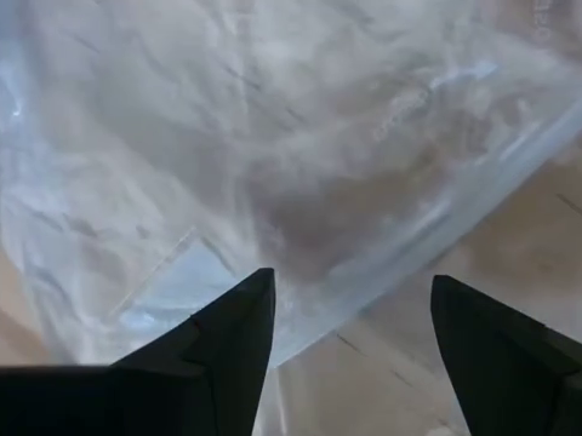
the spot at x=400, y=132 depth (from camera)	10.5 cm
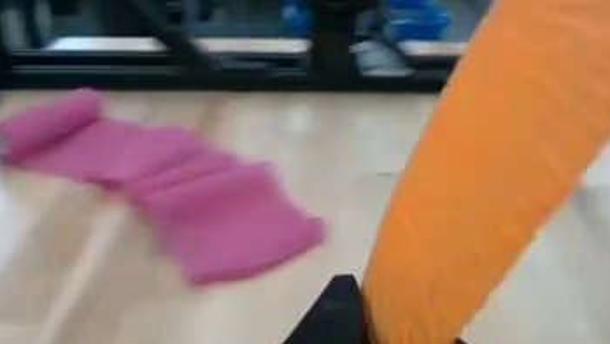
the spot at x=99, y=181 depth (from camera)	43.3 cm
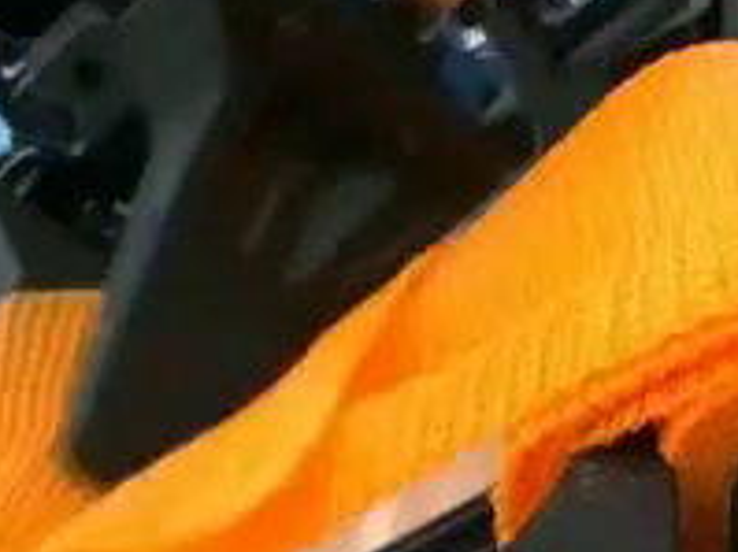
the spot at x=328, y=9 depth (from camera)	18.1 cm
